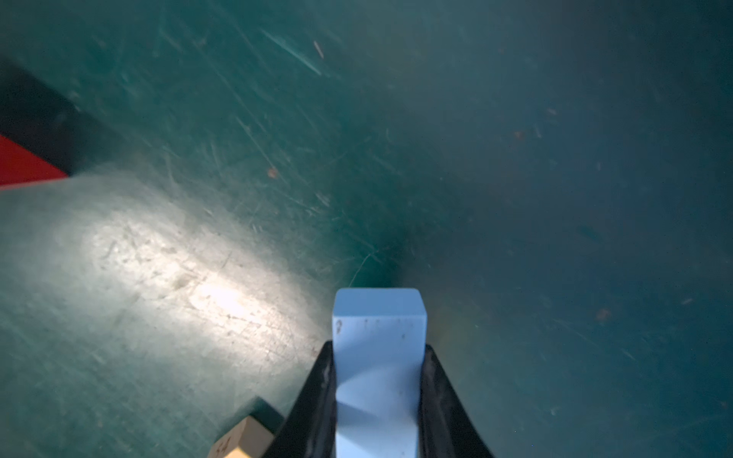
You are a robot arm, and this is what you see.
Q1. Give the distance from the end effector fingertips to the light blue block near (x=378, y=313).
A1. The gap is 29 millimeters.

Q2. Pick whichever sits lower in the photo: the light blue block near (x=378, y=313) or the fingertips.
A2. In the photo, the fingertips appear lower than the light blue block near (x=378, y=313).

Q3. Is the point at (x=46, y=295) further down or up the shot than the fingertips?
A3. In the shot, the point at (x=46, y=295) appears further up.

